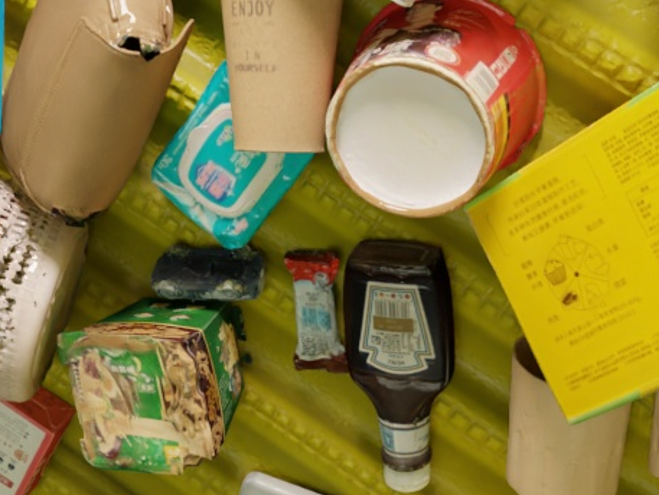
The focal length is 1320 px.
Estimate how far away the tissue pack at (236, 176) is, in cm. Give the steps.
Endpoints: (228, 78), (151, 179)
True span ≈ 9.2 cm
Apparent span = √((228 - 151)² + (179 - 78)²) = 127 px
Distance = focal length · true span / apparent span = 1320 · 9.2 / 127 = 95.6 cm
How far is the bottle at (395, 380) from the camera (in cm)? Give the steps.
Endpoints: (399, 239), (399, 491)
True span ≈ 18.7 cm
Apparent span = 491 - 239 = 252 px
Distance = focal length · true span / apparent span = 1320 · 18.7 / 252 = 98.0 cm
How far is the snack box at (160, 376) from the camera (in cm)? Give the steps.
Endpoints: (58, 354), (242, 355)
True span ≈ 14.2 cm
Apparent span = √((242 - 58)² + (355 - 354)²) = 184 px
Distance = focal length · true span / apparent span = 1320 · 14.2 / 184 = 101.9 cm
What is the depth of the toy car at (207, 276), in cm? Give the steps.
Endpoints: (151, 270), (263, 275)
True span ≈ 8.6 cm
Apparent span = √((263 - 151)² + (275 - 270)²) = 112 px
Distance = focal length · true span / apparent span = 1320 · 8.6 / 112 = 101.4 cm
